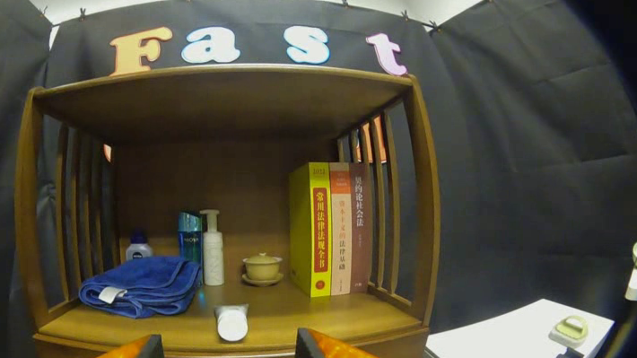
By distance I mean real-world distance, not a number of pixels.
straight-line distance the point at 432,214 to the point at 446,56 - 127.2 centimeters
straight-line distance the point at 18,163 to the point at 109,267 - 35.5 centimeters
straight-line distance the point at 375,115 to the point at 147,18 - 107.2 centimeters
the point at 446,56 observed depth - 125.2 centimeters
